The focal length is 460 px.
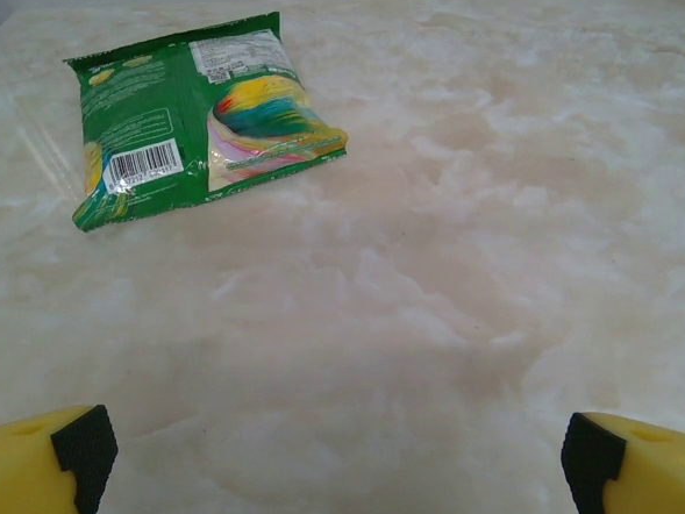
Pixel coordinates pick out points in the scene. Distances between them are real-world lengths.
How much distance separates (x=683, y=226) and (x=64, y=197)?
1.011 ft

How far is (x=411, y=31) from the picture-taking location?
34.8cm

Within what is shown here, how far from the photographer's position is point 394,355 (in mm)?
176

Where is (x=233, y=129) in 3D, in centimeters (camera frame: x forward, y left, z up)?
(22.8, 5.5, 6.3)

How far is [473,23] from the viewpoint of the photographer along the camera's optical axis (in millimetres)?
354

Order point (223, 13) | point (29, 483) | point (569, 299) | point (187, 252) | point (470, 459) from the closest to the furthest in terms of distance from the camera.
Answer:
point (29, 483) → point (470, 459) → point (569, 299) → point (187, 252) → point (223, 13)

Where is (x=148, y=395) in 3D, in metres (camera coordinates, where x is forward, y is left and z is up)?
(0.167, 0.072, -0.052)

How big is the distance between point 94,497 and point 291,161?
17.6cm

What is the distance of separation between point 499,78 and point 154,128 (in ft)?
0.71

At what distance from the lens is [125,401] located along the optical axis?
0.17m

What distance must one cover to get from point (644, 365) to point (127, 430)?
19.1cm

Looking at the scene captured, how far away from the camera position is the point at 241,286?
0.650 ft

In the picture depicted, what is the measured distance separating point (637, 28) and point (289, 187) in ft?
0.98

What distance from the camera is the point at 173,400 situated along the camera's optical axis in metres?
0.17

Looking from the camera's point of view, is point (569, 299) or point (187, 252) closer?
point (569, 299)

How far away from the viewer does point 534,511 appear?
0.14 m

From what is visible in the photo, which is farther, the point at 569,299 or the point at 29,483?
the point at 569,299

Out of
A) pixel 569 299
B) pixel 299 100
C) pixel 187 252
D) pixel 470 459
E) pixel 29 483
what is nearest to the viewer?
pixel 29 483

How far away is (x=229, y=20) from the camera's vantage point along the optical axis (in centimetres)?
37.1

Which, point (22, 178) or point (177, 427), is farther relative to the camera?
point (22, 178)

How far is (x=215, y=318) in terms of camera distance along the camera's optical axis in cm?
18.8

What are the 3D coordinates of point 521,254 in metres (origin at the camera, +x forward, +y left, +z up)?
(0.207, -0.080, 0.001)

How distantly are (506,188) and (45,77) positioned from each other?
32.0cm
